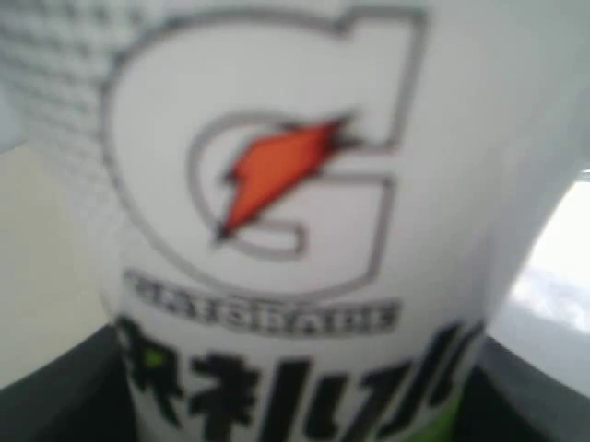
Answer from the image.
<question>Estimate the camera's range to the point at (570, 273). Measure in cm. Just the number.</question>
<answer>20.3</answer>
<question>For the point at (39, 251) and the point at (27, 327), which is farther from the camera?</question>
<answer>point at (39, 251)</answer>
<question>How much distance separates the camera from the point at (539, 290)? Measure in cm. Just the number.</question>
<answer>19.4</answer>
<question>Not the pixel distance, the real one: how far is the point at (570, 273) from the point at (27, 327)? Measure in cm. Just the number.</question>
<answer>23.0</answer>
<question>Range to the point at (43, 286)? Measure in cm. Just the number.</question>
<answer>20.1</answer>
